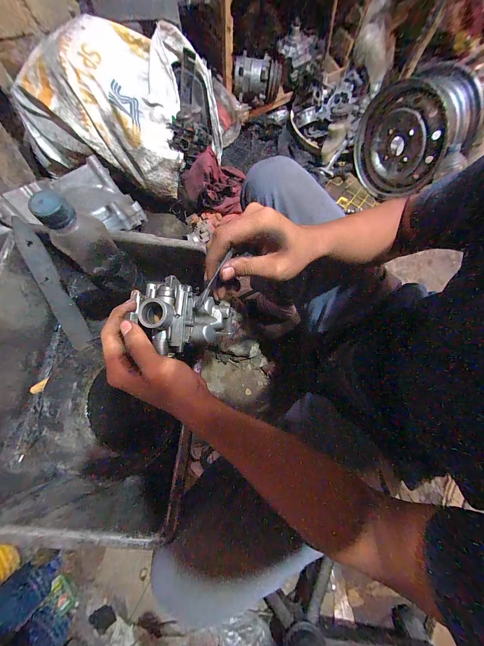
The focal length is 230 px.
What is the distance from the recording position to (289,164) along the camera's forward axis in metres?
0.415

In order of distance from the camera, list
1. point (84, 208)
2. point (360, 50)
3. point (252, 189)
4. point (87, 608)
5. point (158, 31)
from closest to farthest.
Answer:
point (252, 189)
point (84, 208)
point (87, 608)
point (158, 31)
point (360, 50)

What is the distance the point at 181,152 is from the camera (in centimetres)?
74.5

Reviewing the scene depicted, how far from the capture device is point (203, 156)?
75.9 cm

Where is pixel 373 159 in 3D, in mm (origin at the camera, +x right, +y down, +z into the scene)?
(513, -633, 914)

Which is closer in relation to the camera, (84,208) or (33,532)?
(33,532)

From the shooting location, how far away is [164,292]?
0.250 metres

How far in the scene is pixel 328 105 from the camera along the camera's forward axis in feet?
3.307

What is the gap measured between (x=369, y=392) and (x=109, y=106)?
1.022 m

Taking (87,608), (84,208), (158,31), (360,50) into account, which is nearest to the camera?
(84,208)

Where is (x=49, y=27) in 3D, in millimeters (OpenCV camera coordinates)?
(-689, -1050, 847)

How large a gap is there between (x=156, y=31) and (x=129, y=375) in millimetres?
984

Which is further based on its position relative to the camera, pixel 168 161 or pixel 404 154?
pixel 404 154

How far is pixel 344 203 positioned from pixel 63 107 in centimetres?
101.6

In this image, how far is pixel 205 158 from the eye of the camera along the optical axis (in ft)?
2.496

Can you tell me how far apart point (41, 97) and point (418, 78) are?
115.6cm

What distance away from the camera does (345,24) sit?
956 mm

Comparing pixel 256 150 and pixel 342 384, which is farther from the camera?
pixel 256 150

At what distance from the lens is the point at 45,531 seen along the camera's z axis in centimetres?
24.0

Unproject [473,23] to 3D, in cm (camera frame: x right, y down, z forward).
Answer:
(88.4, -114.2, 91.0)

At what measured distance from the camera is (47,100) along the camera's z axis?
0.693 m

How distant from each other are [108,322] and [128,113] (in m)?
0.795

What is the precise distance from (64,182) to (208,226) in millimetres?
403
